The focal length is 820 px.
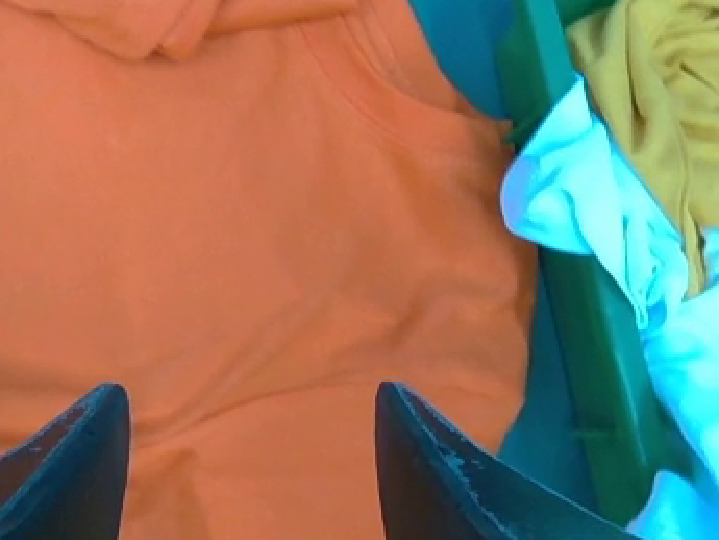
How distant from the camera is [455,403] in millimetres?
328

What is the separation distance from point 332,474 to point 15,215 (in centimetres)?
16.0

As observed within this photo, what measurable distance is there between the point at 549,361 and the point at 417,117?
0.116 meters

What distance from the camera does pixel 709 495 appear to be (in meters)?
0.265

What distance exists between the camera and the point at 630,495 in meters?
0.303

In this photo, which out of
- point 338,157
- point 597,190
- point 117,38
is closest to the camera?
point 597,190

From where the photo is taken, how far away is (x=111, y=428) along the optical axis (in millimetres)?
123

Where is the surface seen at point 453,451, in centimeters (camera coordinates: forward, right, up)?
(10.9, 1.2, -2.4)

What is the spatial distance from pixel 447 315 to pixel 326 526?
0.096m

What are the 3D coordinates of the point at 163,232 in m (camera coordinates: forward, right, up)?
(0.319, -0.078, 0.015)

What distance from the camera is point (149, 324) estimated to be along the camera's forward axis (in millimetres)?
311

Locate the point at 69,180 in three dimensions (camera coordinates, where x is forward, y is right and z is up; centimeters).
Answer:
(31.4, -11.5, 3.6)

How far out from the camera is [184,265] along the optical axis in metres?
0.318

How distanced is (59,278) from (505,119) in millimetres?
202

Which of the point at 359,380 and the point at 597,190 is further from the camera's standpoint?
the point at 359,380

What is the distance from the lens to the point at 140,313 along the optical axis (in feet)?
1.019

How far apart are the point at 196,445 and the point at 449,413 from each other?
0.328 feet

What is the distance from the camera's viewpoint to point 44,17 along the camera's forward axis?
1.050 feet

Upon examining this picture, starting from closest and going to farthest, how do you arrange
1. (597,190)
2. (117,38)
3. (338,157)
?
(597,190) < (117,38) < (338,157)

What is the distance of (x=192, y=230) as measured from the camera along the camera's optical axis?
32.2cm

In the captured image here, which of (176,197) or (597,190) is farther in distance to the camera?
(176,197)

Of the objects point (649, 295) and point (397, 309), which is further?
point (397, 309)

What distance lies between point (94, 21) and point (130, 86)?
28 mm
